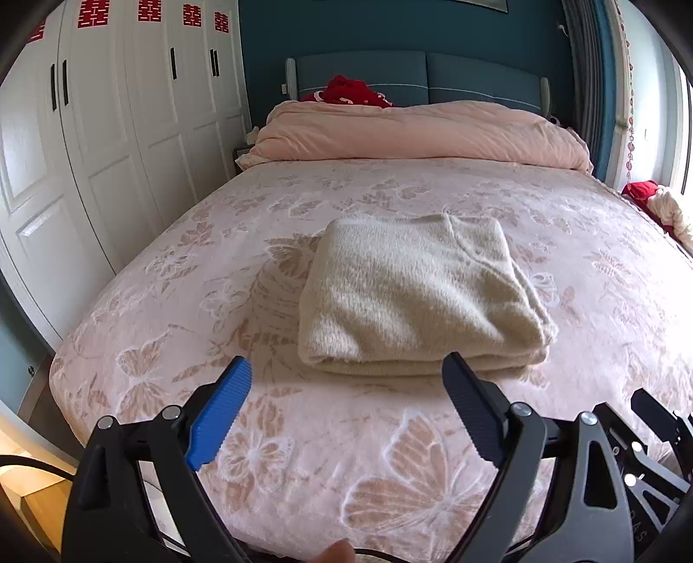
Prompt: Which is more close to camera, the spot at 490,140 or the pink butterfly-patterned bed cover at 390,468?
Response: pink butterfly-patterned bed cover at 390,468

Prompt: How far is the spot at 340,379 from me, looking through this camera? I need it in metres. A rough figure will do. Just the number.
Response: 0.22

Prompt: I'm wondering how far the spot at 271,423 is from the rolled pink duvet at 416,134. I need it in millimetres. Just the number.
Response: 953

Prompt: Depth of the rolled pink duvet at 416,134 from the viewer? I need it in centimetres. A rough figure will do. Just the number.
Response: 82

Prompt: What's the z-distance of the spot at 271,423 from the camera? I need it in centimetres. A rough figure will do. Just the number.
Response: 19

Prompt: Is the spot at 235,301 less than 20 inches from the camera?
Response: yes

